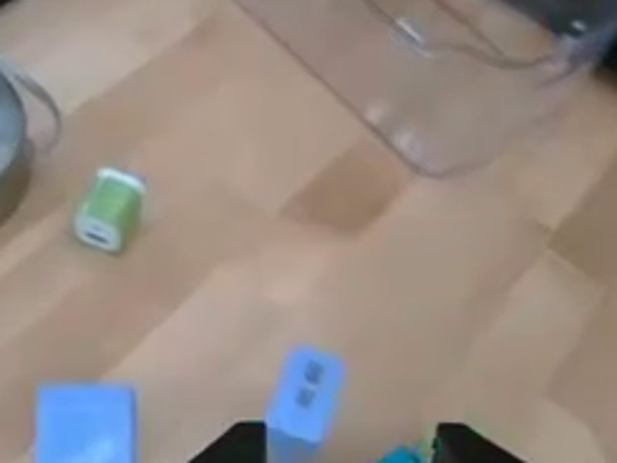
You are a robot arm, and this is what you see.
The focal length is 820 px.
Question: Looking at this photo, what's the depth of point (515,99)? Roughly is fine.
Answer: about 612 millimetres

Question: What's the range from the camera to point (230,91)? Roughly is fine.
Answer: about 553 millimetres

Question: How far is point (358,189) from where the picture was taken? Roughly is fine.
Answer: about 525 millimetres

Question: Range to point (580,318)? Roughly is fine.
Answer: about 502 millimetres

Question: Guess how far point (419,358) is from the lens. Roughly is fine.
Answer: about 458 millimetres

Question: the depth at point (86,76)? Roughly is fine.
Answer: about 531 millimetres

Question: How much distance separates the camera from point (71,210)? Roughly is fine.
Answer: about 467 millimetres

